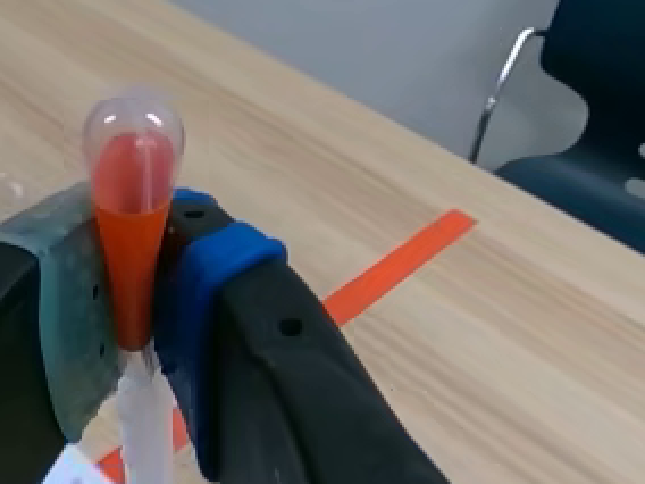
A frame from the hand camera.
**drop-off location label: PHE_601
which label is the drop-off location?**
PHE_601

**For this image, determine the depth of the spot at pixel (148, 423).**
About 0.125 meters.

**Does the gap between the lens and the dropper at pixel (132, 198) exceed 0.19 meters?**
No.

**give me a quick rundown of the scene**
A black gripper with blue and grey-green parts on its fingers is working over a light wood-grain table, with a clear-topped, orange-wrapped item between its fingers. Orange-red tape is stuck on the tabletop. A dark chair with a metal frame sits beyond the table edge against a grey background.

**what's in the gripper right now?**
A clear-bulbed dropper with an orange band

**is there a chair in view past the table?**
Yes, a dark chair is visible at the upper right.

